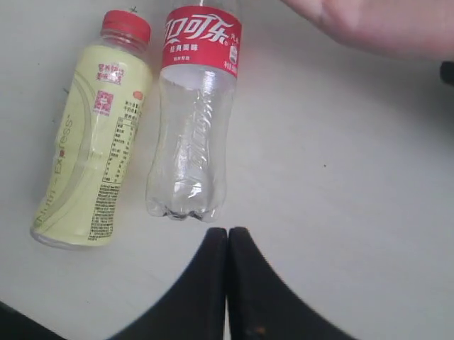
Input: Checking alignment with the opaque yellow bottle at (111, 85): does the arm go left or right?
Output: Left.
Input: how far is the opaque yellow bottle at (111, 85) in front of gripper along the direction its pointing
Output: 178mm.
